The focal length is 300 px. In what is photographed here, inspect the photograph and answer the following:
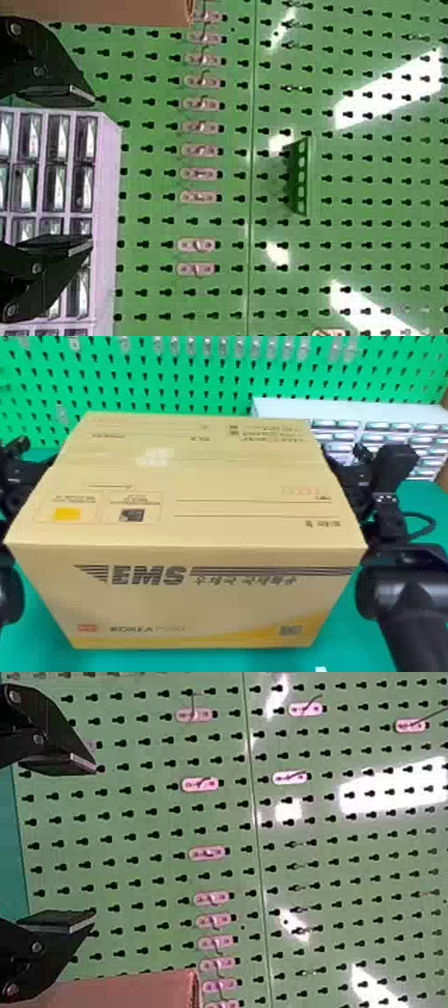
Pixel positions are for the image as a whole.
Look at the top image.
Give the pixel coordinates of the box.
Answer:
(98, 8)

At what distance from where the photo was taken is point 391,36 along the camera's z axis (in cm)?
75.4

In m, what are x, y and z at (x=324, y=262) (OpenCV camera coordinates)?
(0.230, 0.218, 0.694)

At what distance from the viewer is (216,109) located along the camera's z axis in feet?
2.248

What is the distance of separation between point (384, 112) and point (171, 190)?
543 mm

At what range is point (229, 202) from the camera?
2.217 ft

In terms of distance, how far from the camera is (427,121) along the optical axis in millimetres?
758

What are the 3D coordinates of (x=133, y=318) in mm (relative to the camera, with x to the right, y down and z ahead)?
(-192, 320, 635)

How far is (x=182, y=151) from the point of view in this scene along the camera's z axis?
0.668m

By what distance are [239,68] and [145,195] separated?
361mm

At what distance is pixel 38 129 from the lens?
1.582 feet

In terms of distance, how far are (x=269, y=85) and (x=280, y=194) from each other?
0.253 m

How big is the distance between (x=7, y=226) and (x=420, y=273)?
2.849 feet

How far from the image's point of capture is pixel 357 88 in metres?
0.731

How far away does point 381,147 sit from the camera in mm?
729

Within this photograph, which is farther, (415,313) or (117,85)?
(415,313)

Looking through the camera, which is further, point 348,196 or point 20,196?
point 348,196

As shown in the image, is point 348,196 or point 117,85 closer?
point 117,85
